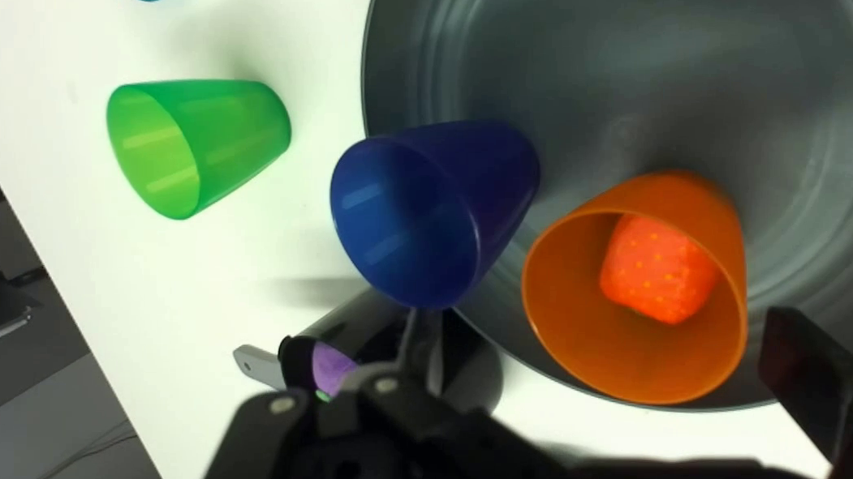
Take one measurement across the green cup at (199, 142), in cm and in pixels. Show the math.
Actual size ≈ 7.3 cm
Edges: (195, 79), (205, 209)
Size in the image = √((205 - 195)² + (209 - 79)²) = 130 px
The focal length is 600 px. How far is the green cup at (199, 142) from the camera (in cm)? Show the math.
Distance = focal length × actual size / size in the image = 600 × 7.3 / 130 = 33.7 cm
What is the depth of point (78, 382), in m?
2.52
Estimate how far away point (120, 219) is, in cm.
55.5
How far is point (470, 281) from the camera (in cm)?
23.8
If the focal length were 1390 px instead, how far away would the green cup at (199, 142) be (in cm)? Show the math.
Distance = focal length × actual size / size in the image = 1390 × 7.3 / 130 = 78.1 cm
